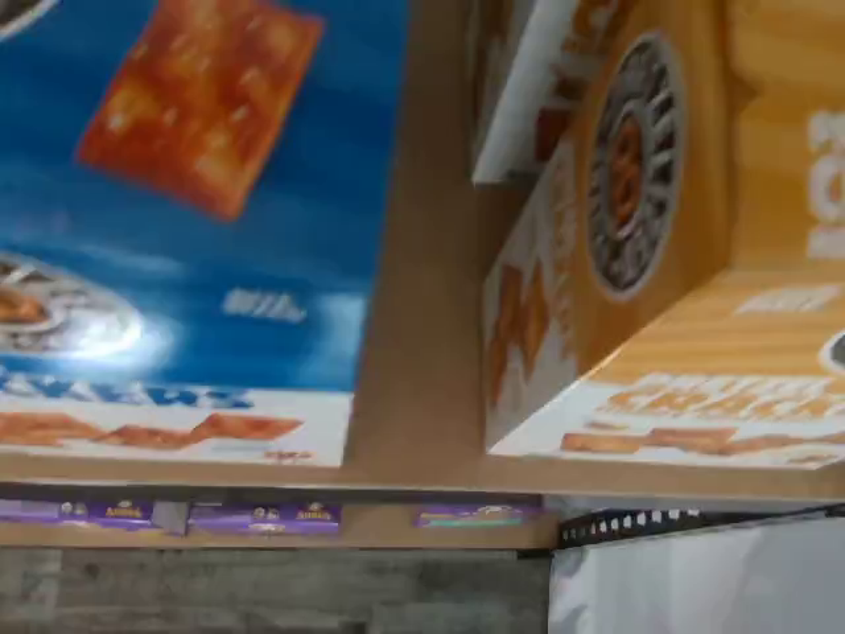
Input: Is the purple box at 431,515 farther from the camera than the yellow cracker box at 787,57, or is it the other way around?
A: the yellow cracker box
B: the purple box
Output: B
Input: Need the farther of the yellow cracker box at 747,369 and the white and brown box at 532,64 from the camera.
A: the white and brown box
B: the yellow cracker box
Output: A
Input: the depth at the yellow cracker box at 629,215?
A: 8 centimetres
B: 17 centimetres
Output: B
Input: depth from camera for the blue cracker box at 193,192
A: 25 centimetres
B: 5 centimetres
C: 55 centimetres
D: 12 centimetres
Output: D
